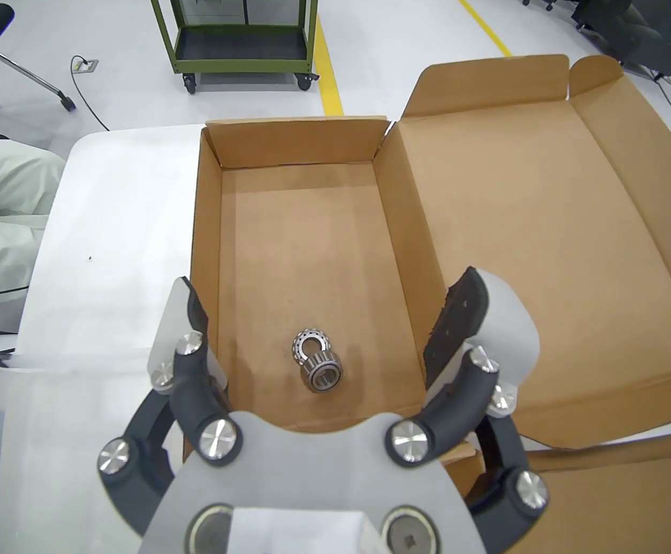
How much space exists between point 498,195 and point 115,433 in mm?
419

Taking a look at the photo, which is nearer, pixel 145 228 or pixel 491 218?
pixel 491 218

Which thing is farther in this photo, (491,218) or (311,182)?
(311,182)

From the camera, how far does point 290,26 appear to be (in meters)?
1.17

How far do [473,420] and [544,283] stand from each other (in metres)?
0.20

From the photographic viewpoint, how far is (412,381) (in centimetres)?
25.4

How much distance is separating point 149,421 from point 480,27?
2669mm

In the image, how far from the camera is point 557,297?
20.9 centimetres

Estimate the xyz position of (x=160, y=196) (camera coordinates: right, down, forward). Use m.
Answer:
(-0.217, -0.098, 0.298)

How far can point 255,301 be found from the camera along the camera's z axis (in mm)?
264

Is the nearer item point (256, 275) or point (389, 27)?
point (256, 275)

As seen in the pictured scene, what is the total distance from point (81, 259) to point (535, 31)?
3.10 meters

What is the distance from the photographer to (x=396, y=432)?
0.192 feet

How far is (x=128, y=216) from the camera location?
0.28 meters

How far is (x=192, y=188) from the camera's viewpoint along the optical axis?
30.5cm

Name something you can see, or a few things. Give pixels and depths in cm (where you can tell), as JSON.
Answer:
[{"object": "bearing cage ring", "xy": [311, 342]}, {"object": "roller bearing", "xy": [322, 371], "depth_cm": 22.6}]

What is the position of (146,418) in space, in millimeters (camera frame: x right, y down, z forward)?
(-58, 44, 75)

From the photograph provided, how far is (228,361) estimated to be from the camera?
0.24 meters
